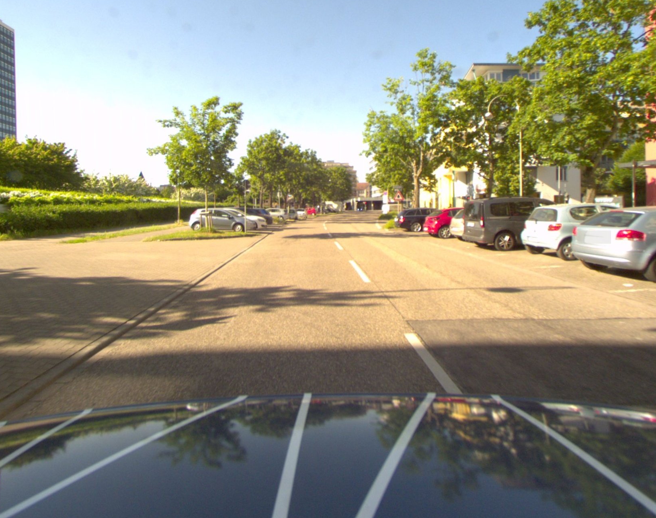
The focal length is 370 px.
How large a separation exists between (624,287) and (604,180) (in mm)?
49312

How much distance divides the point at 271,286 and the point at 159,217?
88.2 feet

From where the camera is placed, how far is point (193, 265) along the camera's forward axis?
10.7 m

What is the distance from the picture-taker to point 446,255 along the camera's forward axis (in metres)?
13.8

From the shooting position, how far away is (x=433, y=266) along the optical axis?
1120 cm

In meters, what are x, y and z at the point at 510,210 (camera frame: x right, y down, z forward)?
(5.99, -1.67, 12.35)

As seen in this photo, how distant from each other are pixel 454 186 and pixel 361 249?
156 feet

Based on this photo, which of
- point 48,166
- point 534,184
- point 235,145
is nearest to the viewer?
point 235,145

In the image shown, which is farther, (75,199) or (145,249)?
(75,199)

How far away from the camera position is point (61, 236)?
57.7 feet

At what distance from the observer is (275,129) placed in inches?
1671

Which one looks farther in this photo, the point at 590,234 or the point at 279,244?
the point at 279,244

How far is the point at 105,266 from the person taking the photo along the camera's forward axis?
10.6m

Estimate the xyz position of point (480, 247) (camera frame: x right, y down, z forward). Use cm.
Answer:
(502, -45, 1256)

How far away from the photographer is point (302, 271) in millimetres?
9639

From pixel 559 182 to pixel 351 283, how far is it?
49.2m

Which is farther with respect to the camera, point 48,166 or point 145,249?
point 48,166

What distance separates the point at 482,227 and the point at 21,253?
15543 mm

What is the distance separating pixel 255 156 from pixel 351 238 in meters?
16.1

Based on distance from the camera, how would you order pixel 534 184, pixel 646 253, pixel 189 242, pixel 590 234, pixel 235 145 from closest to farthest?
pixel 646 253
pixel 590 234
pixel 189 242
pixel 235 145
pixel 534 184

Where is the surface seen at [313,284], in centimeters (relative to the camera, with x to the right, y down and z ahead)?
(-37, 56, 853)

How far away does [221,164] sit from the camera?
17555 millimetres

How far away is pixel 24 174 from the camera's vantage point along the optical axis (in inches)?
1238
